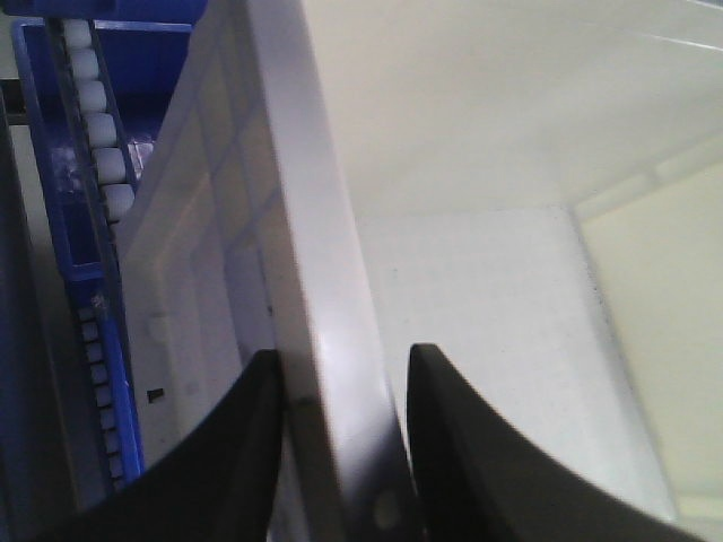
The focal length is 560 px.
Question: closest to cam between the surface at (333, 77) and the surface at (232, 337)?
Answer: The surface at (232, 337).

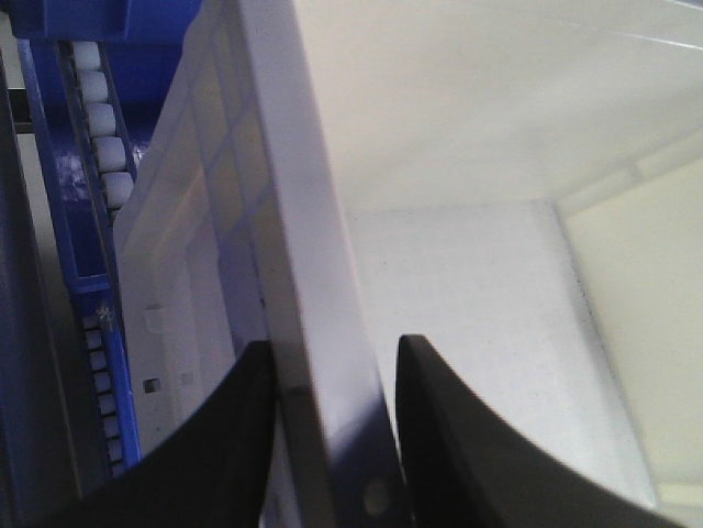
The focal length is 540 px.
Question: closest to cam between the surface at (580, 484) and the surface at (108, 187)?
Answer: The surface at (580, 484).

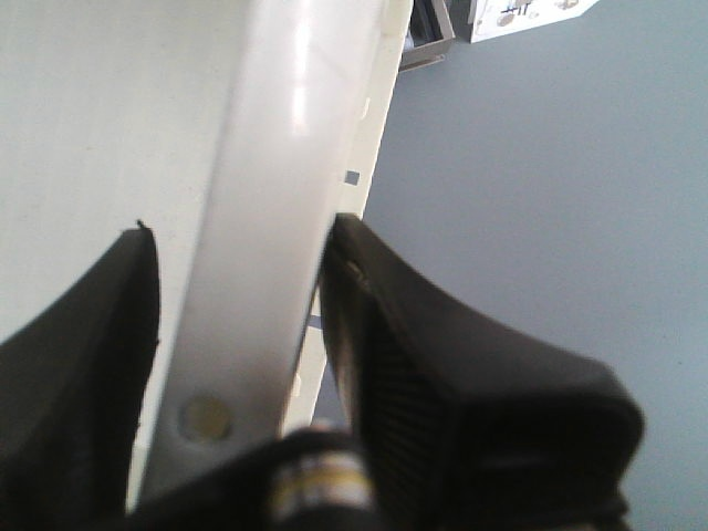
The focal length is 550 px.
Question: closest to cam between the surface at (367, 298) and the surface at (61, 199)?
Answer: The surface at (367, 298).

